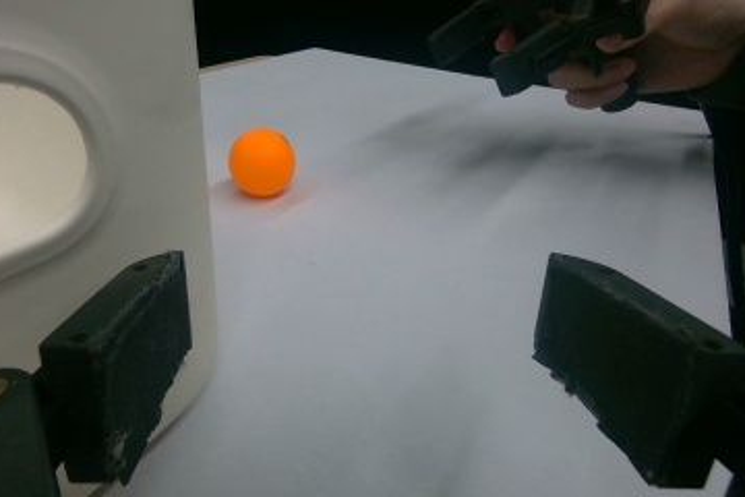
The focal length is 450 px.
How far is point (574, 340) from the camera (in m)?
0.084
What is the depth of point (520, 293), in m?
0.210
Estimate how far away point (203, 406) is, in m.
0.151
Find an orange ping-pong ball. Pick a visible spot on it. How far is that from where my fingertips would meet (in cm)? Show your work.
Where the fingertips would meet: at (365, 274), depth ≈ 11.2 cm
Orange ping-pong ball: at (261, 152), depth ≈ 25.7 cm
Forward = object depth − fingertip depth = 25.7 − 11.2 = 14.5 cm
Right of the fingertips ≈ -4.6 cm
Down from the fingertips ≈ -6.1 cm
Total distance = √(forward² + right² + down²) = √(14.5² + (-4.6)² + (-6.1)²) = 16.4 cm
